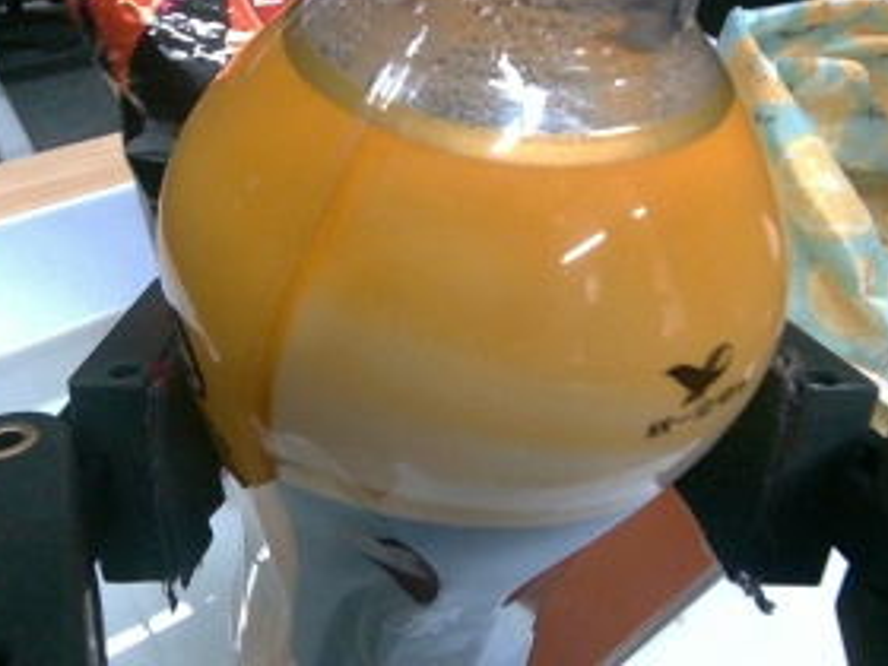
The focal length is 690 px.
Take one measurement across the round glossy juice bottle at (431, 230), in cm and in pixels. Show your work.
True span ≈ 6.2 cm
Endpoints: (168, 172), (781, 309)
Apparent span = √((781 − 168)² + (309 − 172)²) = 628 px
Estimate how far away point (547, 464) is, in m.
0.060
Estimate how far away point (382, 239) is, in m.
0.057
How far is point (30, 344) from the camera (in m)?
0.252
